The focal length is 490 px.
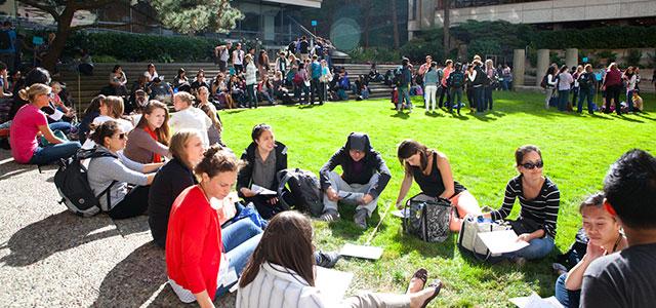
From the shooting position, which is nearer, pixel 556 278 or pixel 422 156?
pixel 556 278

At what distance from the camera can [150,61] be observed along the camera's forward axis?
21.8 metres

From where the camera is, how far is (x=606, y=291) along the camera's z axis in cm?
195

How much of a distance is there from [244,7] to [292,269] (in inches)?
1297

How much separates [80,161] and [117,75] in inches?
395

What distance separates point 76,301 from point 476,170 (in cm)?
635

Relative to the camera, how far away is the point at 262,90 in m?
18.2

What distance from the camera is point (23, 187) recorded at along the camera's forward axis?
269 inches

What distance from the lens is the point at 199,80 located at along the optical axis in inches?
646

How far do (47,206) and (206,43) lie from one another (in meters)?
19.4

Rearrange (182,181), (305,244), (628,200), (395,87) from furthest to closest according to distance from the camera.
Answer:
(395,87) → (182,181) → (305,244) → (628,200)

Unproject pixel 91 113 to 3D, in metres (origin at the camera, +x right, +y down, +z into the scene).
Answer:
(-4.06, -0.70, 8.48)

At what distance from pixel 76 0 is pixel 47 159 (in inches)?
288

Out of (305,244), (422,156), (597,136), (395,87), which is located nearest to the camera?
(305,244)

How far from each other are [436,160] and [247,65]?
1174 cm

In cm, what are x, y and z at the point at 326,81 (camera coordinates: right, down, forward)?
(-6, -266, 1820)

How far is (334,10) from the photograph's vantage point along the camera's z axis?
47344 mm

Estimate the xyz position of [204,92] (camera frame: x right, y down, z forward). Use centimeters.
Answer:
(-225, -111, 898)

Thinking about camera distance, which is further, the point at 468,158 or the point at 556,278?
the point at 468,158

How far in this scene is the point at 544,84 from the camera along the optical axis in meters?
18.2

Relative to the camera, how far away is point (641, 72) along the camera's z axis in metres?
29.1

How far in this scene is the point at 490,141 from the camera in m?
11.0

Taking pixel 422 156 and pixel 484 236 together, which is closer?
pixel 484 236
